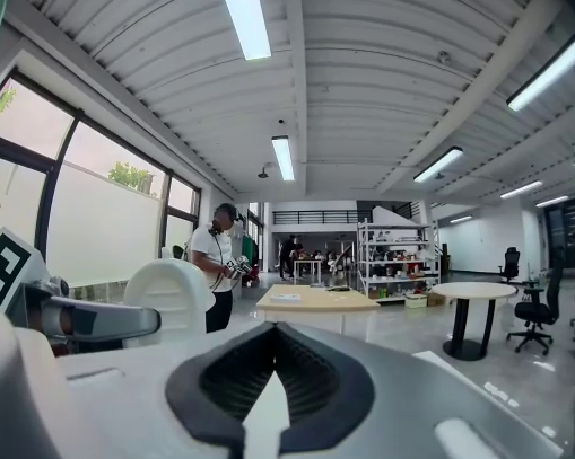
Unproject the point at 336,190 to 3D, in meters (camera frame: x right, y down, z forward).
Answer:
(1.254, -1.023, 4.302)

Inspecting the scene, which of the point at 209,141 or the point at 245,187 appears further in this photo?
the point at 245,187

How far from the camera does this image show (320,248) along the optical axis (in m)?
5.578

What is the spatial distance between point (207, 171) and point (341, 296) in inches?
121.42

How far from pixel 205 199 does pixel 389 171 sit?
3941 millimetres

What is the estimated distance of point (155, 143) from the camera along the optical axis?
1813mm

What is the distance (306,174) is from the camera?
3.615 m

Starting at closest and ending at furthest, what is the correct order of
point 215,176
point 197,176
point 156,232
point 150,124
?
point 150,124 < point 156,232 < point 197,176 < point 215,176

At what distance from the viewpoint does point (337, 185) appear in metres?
4.155

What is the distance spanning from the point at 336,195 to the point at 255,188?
2080mm

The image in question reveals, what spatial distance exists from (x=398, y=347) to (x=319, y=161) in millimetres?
3077

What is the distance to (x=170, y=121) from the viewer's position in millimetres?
1772

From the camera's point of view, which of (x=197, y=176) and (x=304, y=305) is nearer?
(x=304, y=305)

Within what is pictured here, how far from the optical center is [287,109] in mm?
1855

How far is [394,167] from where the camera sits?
120.97 inches

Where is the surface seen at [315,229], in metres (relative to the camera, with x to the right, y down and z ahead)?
(0.887, -0.002, 5.318)

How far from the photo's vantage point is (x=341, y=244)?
548.8cm

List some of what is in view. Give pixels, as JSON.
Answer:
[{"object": "soap dish", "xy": [168, 292]}]
